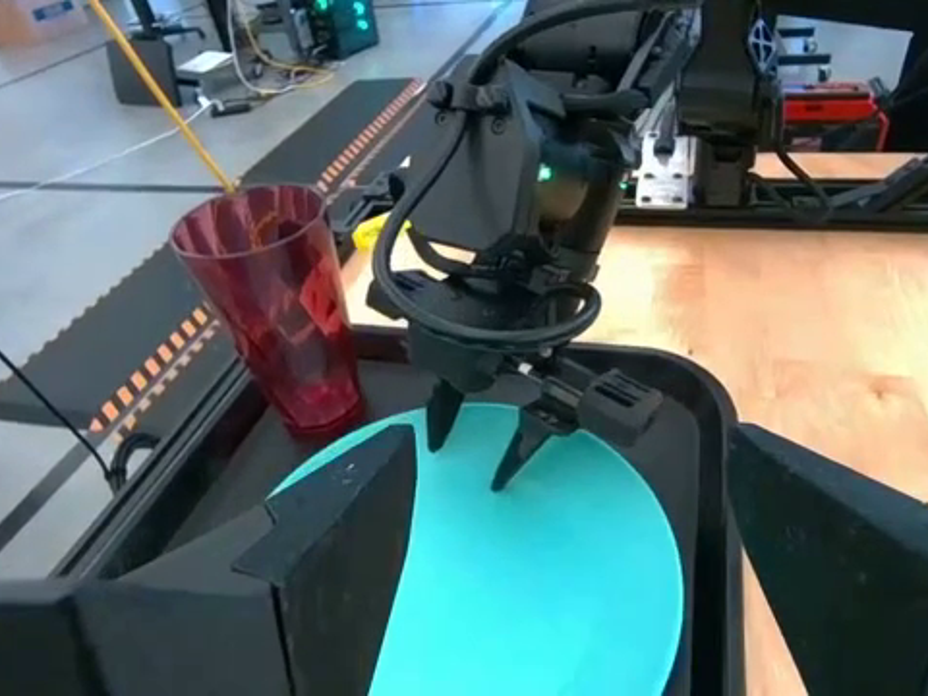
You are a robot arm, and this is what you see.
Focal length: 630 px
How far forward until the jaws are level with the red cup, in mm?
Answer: 257
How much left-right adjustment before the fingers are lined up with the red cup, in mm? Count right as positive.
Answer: -153
